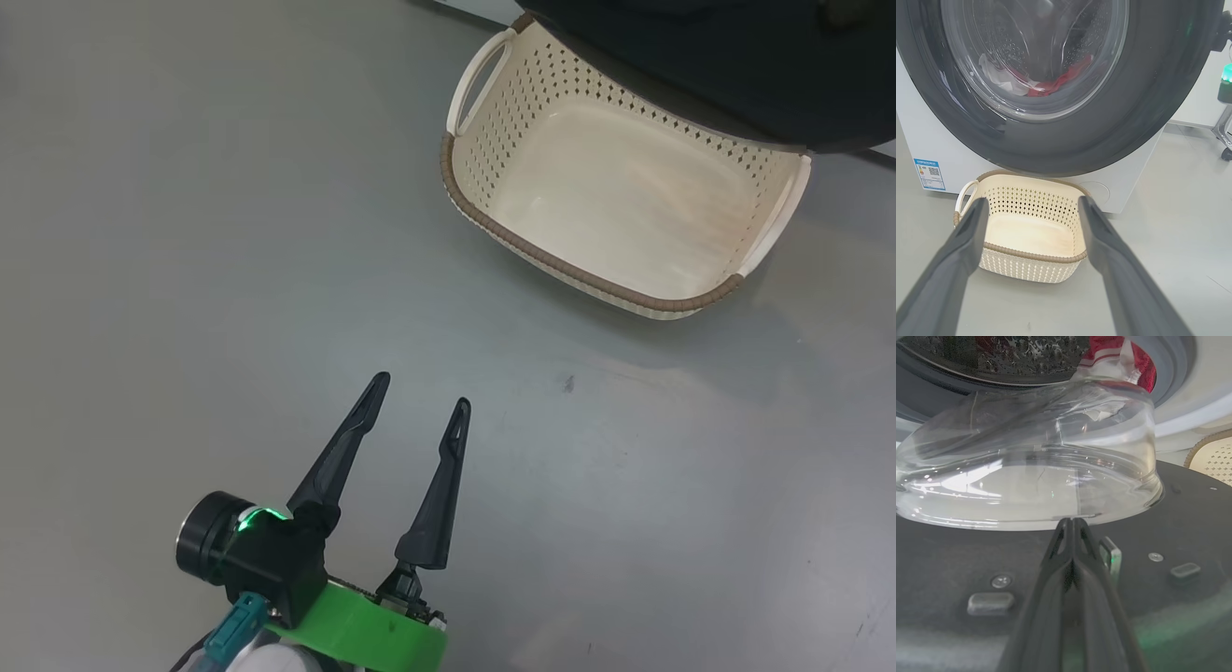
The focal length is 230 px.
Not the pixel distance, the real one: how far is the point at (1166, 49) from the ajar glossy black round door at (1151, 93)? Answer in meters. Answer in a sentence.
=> I get 0.067 m.
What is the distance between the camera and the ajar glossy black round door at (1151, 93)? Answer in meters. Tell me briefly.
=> 0.409 m.
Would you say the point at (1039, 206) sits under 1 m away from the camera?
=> Yes
